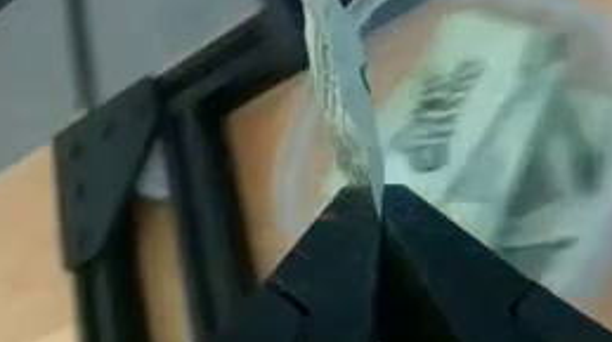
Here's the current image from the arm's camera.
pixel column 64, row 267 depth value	12 in
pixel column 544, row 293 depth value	3 in
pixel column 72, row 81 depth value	66 in
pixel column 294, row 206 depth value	11 in
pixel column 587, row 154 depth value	7 in
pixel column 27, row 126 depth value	68 in
